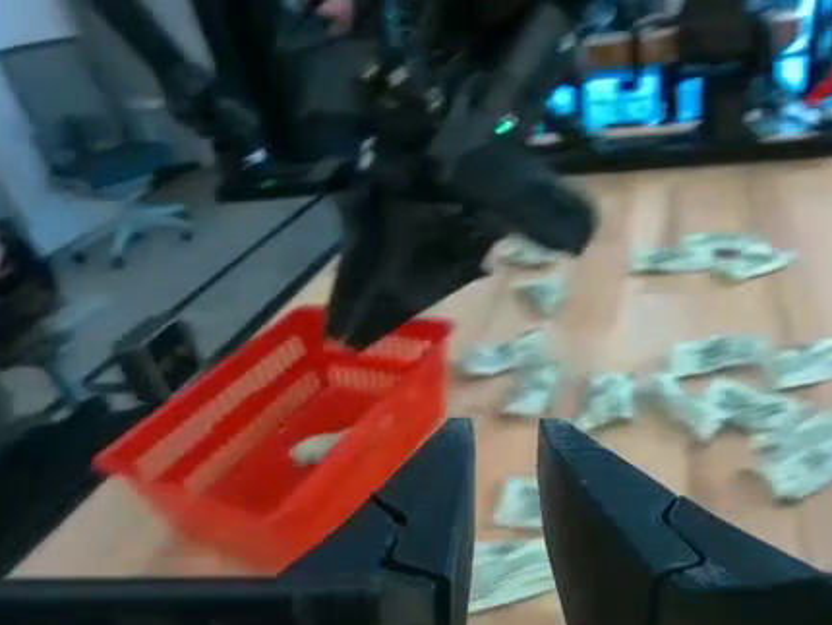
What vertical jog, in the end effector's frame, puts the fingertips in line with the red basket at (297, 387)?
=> down 0.103 m
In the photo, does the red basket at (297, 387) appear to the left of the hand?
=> yep
